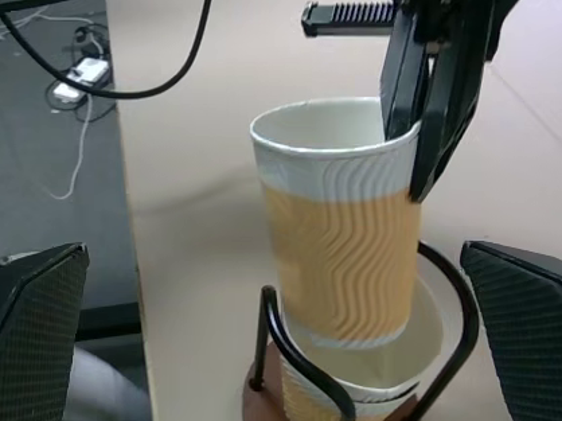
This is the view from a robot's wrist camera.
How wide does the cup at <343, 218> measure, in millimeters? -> 56 mm
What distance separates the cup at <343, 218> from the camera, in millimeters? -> 186 mm
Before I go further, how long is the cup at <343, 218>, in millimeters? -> 105 mm
